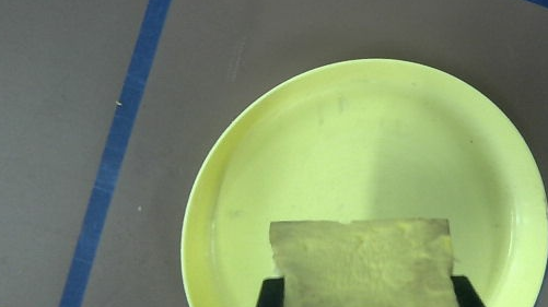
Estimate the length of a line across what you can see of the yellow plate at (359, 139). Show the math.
True size ~ 18.0 cm
Edge pixels: (188, 201), (542, 190)
Apparent size = sqrt((542 - 188)**2 + (201 - 190)**2) = 354 px
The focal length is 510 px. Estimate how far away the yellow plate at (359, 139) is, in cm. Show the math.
Distance = focal length * true size / apparent size = 510 * 18.0 / 354 = 25.9 cm
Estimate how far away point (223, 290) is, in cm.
25.5
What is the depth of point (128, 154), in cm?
25.1
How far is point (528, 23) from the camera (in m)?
0.27
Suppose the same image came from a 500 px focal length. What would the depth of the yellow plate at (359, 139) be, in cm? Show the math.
Distance = focal length * true size / apparent size = 500 * 18.0 / 354 = 25.4 cm
